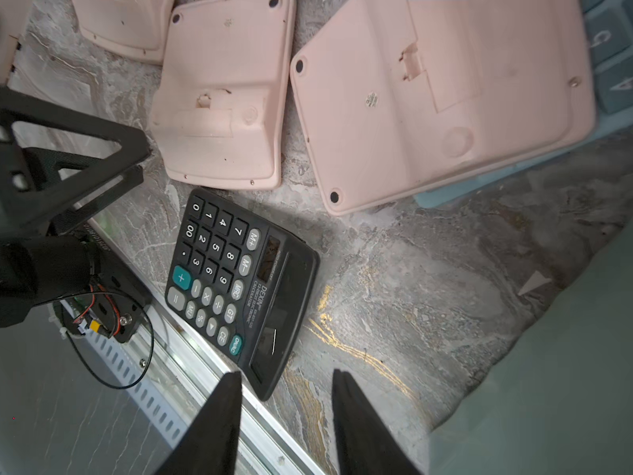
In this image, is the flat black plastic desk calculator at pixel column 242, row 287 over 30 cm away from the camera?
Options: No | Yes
No
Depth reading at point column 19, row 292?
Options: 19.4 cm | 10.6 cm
19.4 cm
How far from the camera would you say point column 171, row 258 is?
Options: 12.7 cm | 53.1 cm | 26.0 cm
26.0 cm
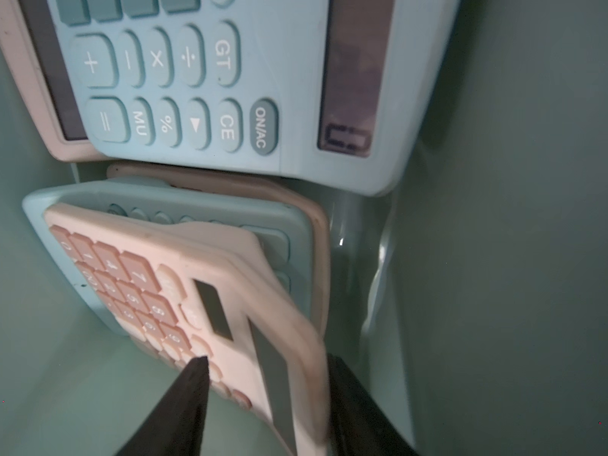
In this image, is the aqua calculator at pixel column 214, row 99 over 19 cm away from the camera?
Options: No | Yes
No
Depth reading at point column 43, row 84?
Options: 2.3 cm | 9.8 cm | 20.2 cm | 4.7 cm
9.8 cm
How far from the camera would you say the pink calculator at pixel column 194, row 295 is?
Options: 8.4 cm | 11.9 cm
8.4 cm
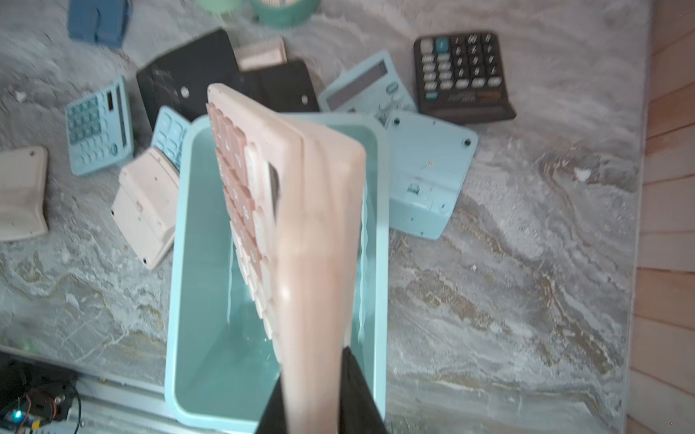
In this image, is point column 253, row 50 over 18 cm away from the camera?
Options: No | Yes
Yes
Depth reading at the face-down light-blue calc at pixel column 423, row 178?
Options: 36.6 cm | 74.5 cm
36.6 cm
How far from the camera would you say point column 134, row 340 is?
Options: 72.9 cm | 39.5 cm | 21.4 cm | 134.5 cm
39.5 cm
